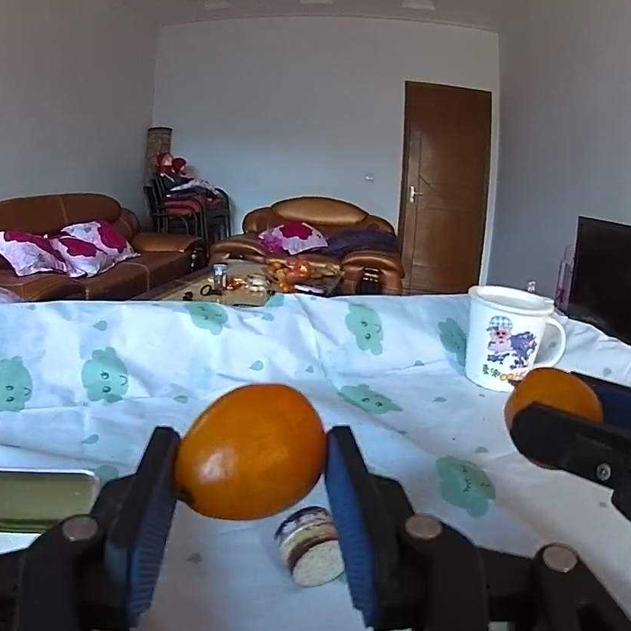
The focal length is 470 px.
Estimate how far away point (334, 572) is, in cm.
21.1
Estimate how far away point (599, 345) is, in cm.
43.4
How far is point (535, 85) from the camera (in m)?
2.717
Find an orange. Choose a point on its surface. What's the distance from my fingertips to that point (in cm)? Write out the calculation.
Where the fingertips would meet: pixel (250, 443), depth ≈ 13.1 cm
Orange: pixel (250, 455), depth ≈ 10.4 cm
Forward = object depth - fingertip depth = 10.4 - 13.1 = -2.7 cm
Right of the fingertips ≈ 0.0 cm
Down from the fingertips ≈ -0.4 cm
Distance = √(forward² + right² + down²) = √((-2.7)² + 0.0² + (-0.4)²) = 2.7 cm
